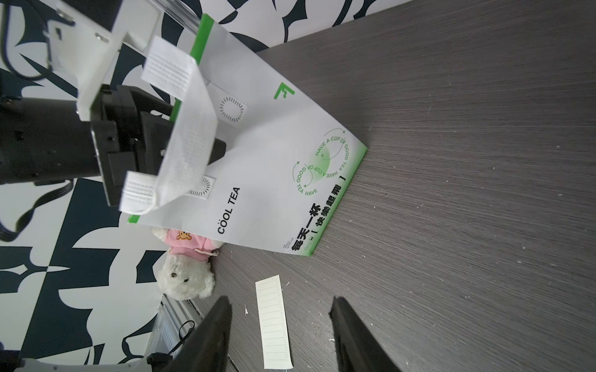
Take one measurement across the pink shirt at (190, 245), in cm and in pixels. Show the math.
Actual size ~ 12.5 cm
Edge pixels: (164, 239), (212, 250)
Size in pixels = sqrt((212 - 164)**2 + (250 - 239)**2) = 49 px
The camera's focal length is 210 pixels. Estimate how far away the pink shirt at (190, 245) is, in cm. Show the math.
Depth = focal length * actual size / size in pixels = 210 * 12.5 / 49 = 53.6 cm
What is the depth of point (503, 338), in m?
0.21
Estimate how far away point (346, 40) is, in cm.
42.7
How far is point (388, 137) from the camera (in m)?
0.33
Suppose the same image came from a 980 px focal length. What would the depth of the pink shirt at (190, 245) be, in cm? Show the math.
Depth = focal length * actual size / size in pixels = 980 * 12.5 / 49 = 250.0 cm
